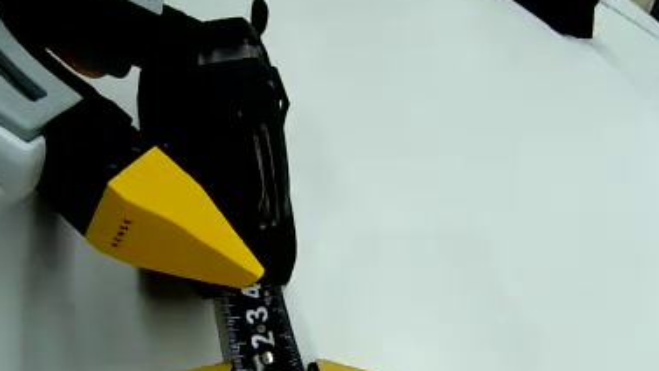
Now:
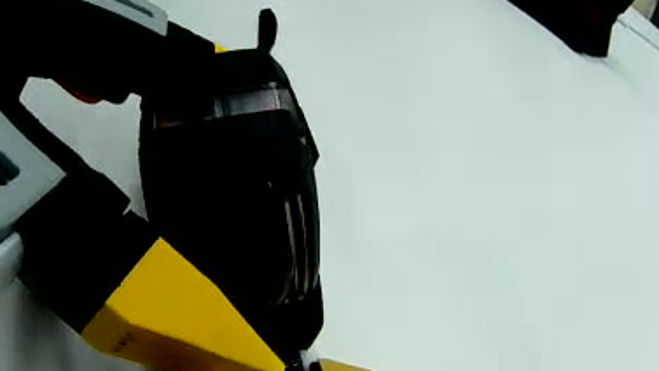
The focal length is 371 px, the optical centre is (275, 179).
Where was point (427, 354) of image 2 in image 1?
[406, 302]
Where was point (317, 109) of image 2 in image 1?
[303, 85]
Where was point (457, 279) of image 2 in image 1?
[434, 232]
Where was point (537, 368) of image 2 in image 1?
[518, 319]
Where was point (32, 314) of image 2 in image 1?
[34, 273]
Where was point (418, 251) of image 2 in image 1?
[396, 207]
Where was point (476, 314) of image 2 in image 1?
[453, 264]
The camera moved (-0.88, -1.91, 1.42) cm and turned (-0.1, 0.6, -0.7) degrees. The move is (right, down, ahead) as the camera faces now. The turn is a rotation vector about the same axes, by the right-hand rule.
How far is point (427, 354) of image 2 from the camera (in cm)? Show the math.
Same point in image 1: (406, 302)
Lens distortion: too large to triangulate
Depth by eye ≈ 13.0 cm
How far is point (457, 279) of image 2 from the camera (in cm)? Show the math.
Same point in image 1: (434, 232)
Lens distortion: too large to triangulate
Depth by eye ≈ 14.8 cm
